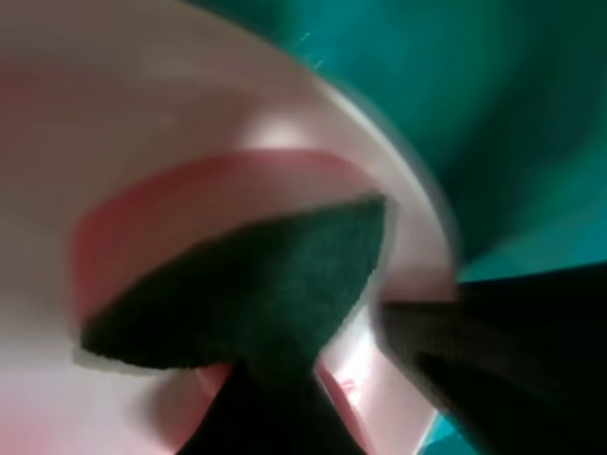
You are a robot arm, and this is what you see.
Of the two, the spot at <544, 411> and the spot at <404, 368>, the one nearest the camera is the spot at <544, 411>.
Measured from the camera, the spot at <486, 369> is 0.087 meters away.
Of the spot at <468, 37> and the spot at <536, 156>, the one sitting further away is the spot at <536, 156>.
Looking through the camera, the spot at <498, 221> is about 0.118 meters away.
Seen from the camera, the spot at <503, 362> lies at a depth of 0.081 meters.
